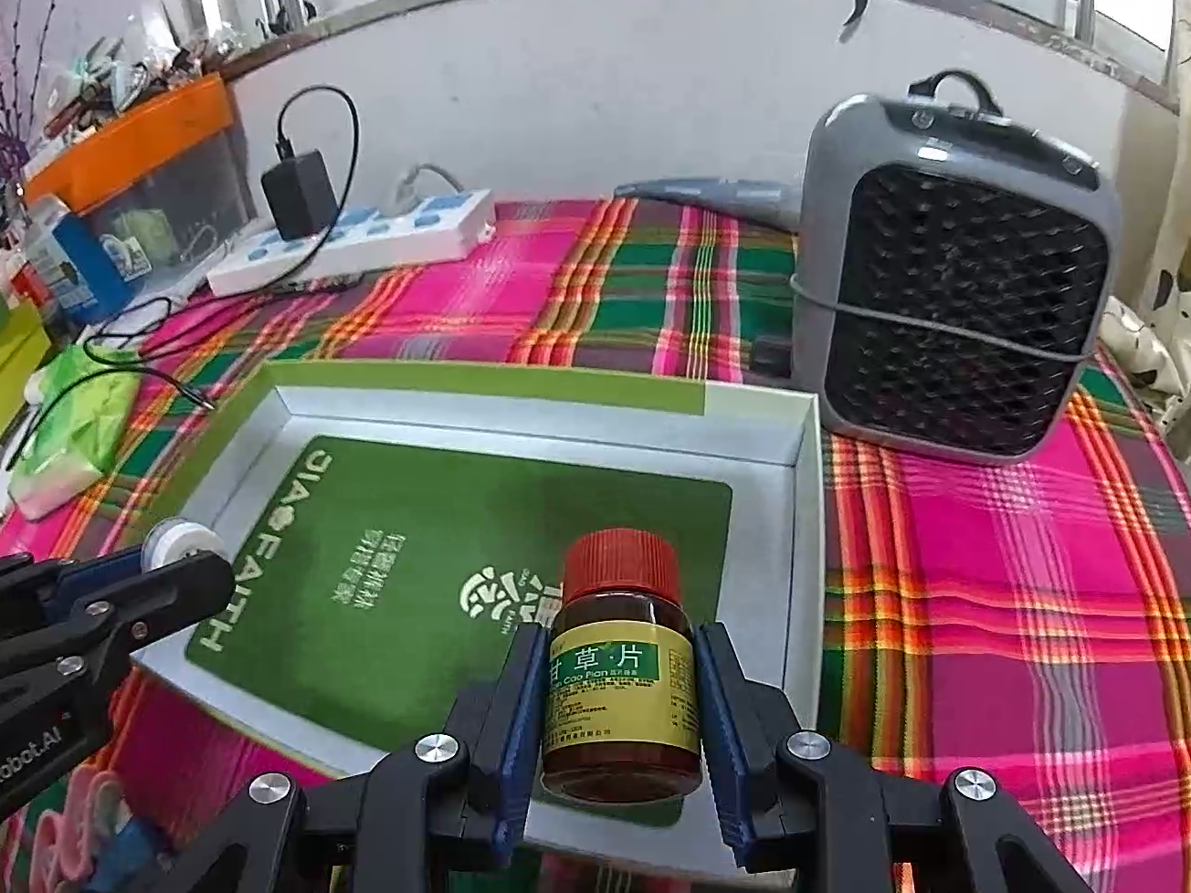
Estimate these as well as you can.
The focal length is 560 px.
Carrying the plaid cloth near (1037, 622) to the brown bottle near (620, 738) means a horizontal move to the left in the frame.
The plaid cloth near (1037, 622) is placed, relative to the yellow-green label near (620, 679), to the right in this shot.
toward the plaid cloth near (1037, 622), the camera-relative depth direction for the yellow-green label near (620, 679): farther
